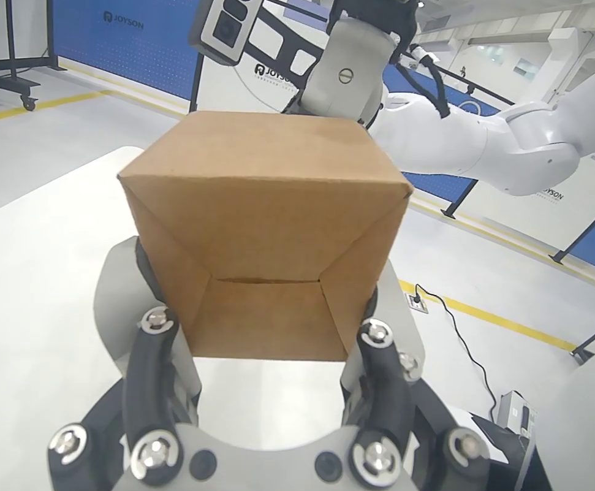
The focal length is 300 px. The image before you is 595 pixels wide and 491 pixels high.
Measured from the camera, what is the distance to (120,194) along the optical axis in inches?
18.41

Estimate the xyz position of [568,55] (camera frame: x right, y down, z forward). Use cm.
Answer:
(328.1, -229.2, 360.0)

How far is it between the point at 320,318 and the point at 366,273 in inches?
1.03

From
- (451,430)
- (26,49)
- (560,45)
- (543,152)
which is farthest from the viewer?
(560,45)

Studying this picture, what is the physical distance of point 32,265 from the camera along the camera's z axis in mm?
298

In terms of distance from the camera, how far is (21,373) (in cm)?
21.3

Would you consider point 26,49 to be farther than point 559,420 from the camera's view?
Yes

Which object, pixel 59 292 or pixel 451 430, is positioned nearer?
pixel 451 430

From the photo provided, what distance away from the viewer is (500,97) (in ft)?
9.750

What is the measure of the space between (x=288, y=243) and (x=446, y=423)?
0.069 m

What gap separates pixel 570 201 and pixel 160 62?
4.404 metres

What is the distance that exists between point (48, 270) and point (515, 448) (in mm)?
992

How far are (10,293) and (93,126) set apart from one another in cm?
225.8

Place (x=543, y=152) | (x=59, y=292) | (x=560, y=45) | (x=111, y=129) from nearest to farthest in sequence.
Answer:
(x=59, y=292), (x=543, y=152), (x=111, y=129), (x=560, y=45)

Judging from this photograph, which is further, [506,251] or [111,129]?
[506,251]

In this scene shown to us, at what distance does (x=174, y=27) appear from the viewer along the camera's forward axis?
2.489 meters

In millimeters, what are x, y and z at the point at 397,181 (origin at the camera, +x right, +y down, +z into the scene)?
(28, -18, 86)

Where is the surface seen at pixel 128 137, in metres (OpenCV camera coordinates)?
(-1.235, -0.800, 2.043)

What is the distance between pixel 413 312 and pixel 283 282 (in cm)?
173.8

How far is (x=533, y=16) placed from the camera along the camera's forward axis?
4.445 m

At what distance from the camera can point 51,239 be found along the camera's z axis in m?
0.336

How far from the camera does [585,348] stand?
1.979 m

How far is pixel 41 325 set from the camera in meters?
0.252
